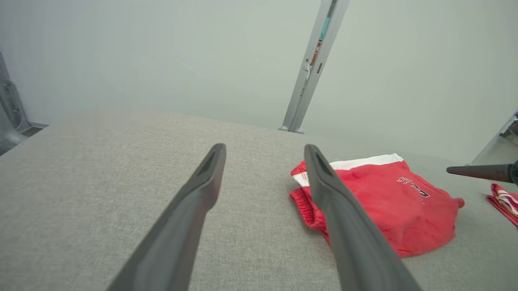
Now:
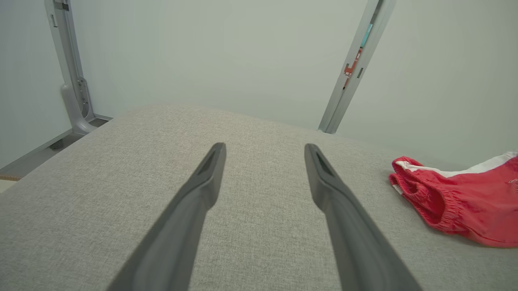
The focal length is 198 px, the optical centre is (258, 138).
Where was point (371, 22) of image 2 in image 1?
[328, 16]
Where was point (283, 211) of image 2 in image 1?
[238, 231]
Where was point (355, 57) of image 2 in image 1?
[315, 49]
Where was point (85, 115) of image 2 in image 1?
[16, 125]
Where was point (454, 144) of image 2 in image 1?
[407, 133]
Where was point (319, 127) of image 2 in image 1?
[283, 125]
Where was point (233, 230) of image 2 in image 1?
hidden
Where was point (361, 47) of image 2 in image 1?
[320, 40]
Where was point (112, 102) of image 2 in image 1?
[48, 108]
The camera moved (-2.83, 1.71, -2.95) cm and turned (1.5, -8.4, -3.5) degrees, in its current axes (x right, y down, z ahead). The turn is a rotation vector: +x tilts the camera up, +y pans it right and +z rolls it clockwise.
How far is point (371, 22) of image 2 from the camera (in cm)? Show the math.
Same point in image 1: (328, 16)
Lens distortion: small
With the camera's turn undone = (328, 16) rotated by (-1.5, 8.4, 3.5) degrees = (369, 21)
Parallax in x = 369 − 371 = -2 px, too small to triangulate
Depth by eye ≈ 60.6 cm
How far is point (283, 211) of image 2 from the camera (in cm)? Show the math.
Same point in image 1: (238, 231)
Lens distortion: small
With the camera's turn undone = (238, 231) rotated by (-1.5, 8.4, 3.5) degrees = (261, 236)
Parallax in y = 236 − 211 = 25 px
Pixels from centre = 236 − 138 = 98 px
Depth = (focal length × move down − pixels from centre × move ahead) ÷ parallax = (198 × 1.71 − 98 × (-2.95)) ÷ 25 = (338.58 − (-289.1)) ÷ 25 = 627.68 ÷ 25 = 25.1 cm
